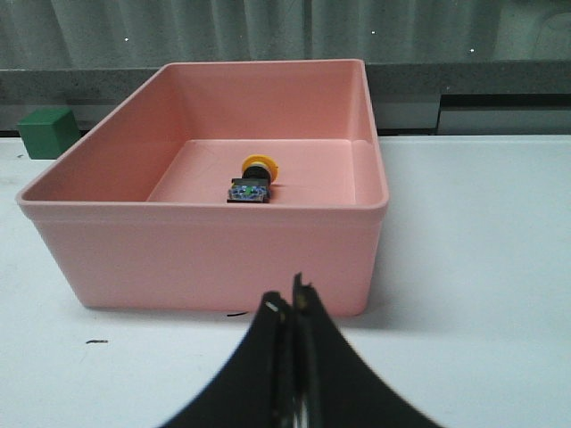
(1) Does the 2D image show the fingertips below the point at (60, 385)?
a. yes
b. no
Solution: b. no
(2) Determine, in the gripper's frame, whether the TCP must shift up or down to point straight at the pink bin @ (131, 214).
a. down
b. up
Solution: a. down
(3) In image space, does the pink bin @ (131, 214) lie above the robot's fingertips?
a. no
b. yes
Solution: b. yes
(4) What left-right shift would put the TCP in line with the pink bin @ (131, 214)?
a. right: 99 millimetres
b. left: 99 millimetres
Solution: b. left: 99 millimetres
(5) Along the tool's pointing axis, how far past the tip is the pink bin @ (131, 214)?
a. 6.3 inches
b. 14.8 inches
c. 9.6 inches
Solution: a. 6.3 inches
